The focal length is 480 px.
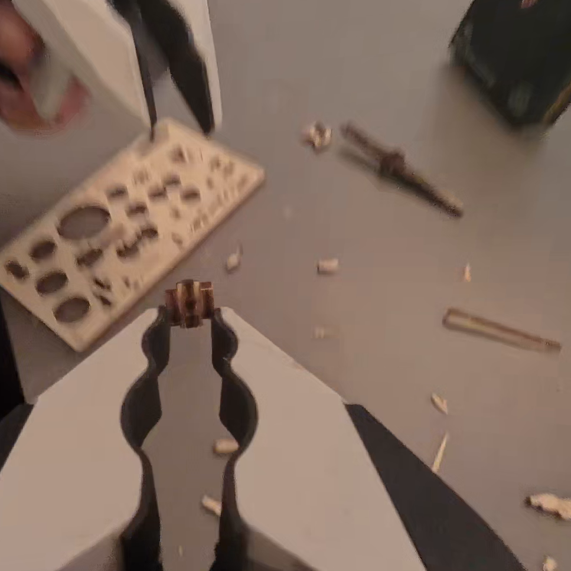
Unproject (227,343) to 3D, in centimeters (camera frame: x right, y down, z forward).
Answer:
(-1.5, 1.6, 11.7)

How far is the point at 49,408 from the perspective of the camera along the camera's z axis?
82 millimetres

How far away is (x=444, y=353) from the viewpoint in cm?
26.0

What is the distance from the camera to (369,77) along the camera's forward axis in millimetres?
385

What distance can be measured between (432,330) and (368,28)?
0.861 ft

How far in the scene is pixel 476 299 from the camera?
281 millimetres

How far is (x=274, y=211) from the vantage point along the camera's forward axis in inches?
12.26

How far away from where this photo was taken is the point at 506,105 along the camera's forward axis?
351 mm

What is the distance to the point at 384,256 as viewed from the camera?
0.294 meters

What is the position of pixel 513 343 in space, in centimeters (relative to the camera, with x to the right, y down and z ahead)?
(11.0, 3.4, 26.6)

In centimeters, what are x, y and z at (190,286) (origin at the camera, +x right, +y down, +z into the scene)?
(-3.1, 0.2, 14.8)

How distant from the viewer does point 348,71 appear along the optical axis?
0.388m

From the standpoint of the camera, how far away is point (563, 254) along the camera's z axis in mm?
299
